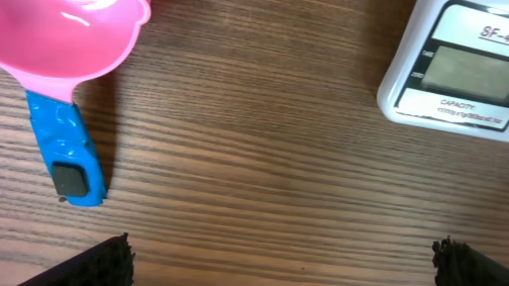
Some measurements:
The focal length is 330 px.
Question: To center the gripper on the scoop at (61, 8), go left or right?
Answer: I'm going with left.

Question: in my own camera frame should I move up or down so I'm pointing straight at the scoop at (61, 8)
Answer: Camera frame says up.

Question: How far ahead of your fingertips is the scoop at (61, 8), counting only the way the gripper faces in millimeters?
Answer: About 74 mm.

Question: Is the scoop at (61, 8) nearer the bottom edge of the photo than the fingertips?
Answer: No.

